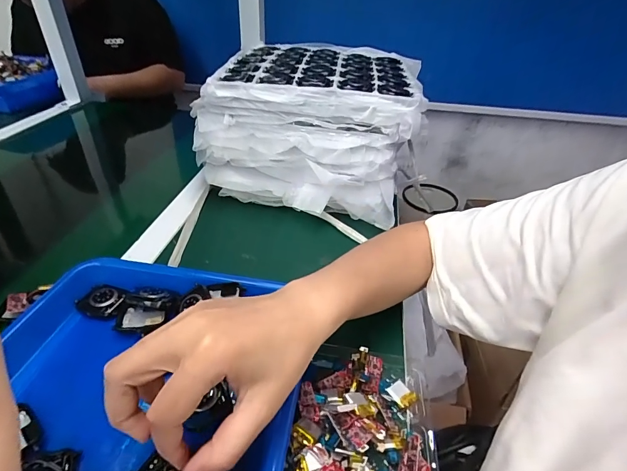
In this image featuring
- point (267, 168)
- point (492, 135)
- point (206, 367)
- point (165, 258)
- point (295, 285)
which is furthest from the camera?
point (492, 135)

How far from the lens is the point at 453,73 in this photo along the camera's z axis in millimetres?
1000

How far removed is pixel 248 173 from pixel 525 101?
1085 millimetres

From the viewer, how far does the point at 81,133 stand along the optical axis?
0.872 metres

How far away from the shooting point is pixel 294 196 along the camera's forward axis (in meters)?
0.510

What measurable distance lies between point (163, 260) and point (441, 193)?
1118mm

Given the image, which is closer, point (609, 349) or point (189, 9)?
point (609, 349)

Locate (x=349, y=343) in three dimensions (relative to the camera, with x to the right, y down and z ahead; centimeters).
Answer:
(3.4, 10.1, 34.4)

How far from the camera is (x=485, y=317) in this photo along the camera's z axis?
1.005ft

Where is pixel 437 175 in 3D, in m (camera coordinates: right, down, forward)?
(0.440, -0.213, 1.311)

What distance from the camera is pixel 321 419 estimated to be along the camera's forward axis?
28.2 cm

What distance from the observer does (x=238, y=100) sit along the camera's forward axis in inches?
18.69

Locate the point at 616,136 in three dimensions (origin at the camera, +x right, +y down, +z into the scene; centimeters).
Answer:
(102.8, -33.4, 124.8)

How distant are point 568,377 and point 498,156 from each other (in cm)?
121.4

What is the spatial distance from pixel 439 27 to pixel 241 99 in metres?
0.561

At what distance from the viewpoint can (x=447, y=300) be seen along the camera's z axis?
1.103 feet

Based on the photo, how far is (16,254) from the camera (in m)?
1.716

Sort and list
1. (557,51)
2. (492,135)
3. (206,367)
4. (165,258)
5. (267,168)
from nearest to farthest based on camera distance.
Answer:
(206,367) < (165,258) < (267,168) < (557,51) < (492,135)

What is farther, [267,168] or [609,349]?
[267,168]

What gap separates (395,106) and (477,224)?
20.2 centimetres

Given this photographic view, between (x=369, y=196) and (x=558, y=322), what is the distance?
0.951 ft

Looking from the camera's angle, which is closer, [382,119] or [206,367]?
[206,367]

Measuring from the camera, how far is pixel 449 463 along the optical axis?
37.1 centimetres
